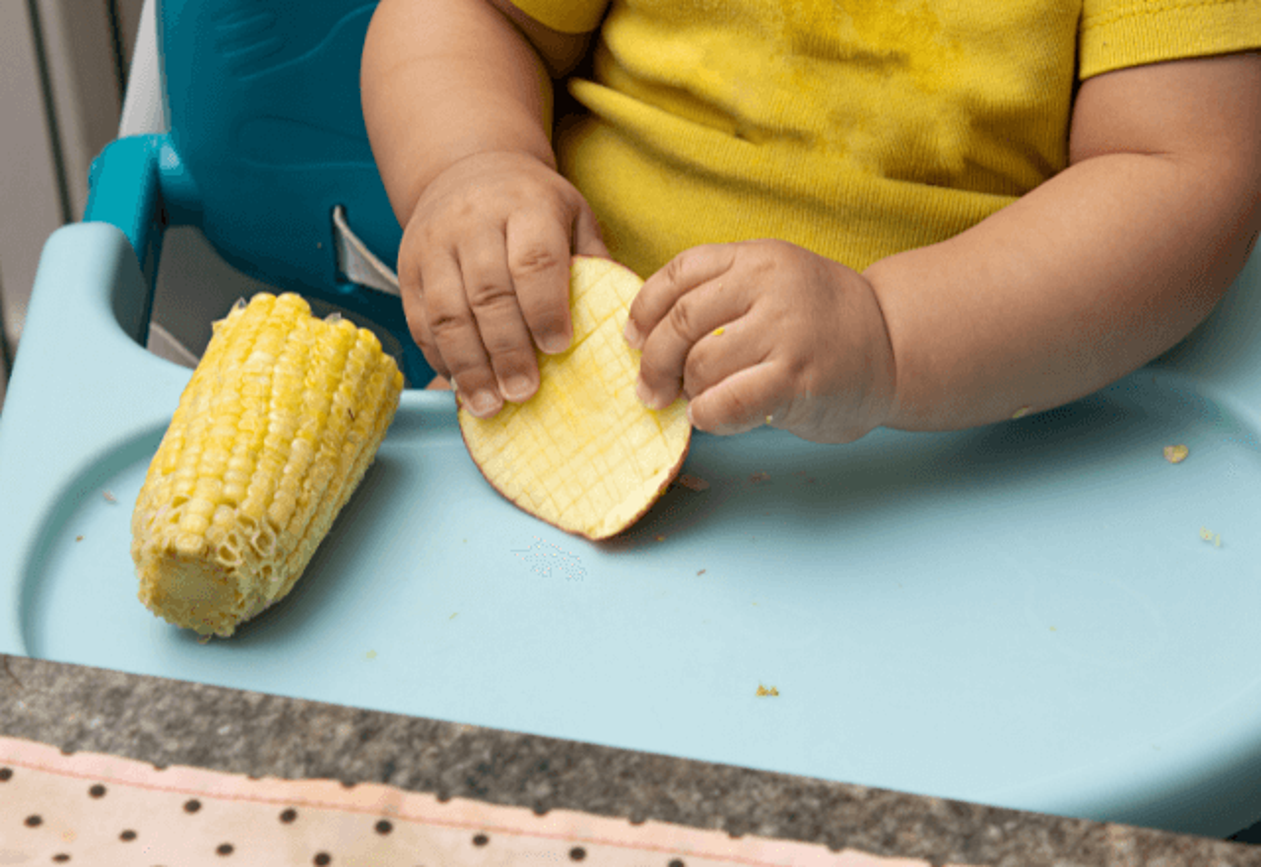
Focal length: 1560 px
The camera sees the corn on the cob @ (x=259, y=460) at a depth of 39.9 centimeters.
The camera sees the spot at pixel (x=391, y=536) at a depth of 42.6 centimeters.
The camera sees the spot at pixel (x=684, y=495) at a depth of 43.7 centimeters.
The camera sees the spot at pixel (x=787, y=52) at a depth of 46.1 centimeters.
